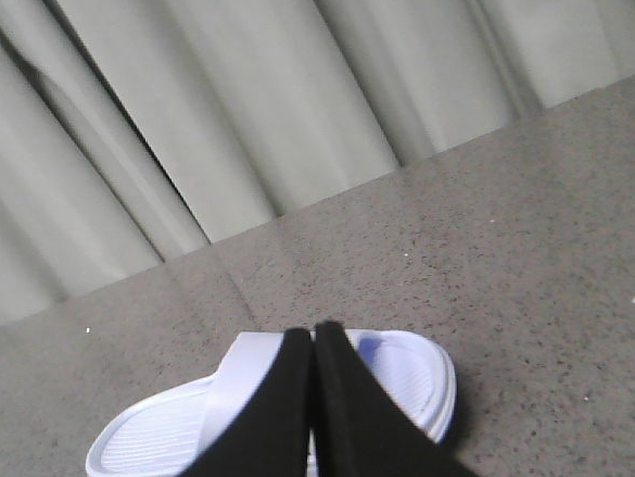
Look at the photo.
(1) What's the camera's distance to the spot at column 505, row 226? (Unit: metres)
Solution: The spot at column 505, row 226 sits about 0.413 metres away.
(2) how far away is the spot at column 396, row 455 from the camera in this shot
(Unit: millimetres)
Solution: Roughly 68 millimetres from the viewpoint.
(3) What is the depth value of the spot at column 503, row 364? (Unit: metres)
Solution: It's roughly 0.294 metres from the lens.
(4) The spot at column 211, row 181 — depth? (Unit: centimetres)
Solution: Looks like 64.4 centimetres.
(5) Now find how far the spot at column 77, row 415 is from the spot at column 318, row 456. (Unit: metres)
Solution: 0.433 metres or so.
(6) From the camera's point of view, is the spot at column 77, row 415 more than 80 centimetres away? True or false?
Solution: False
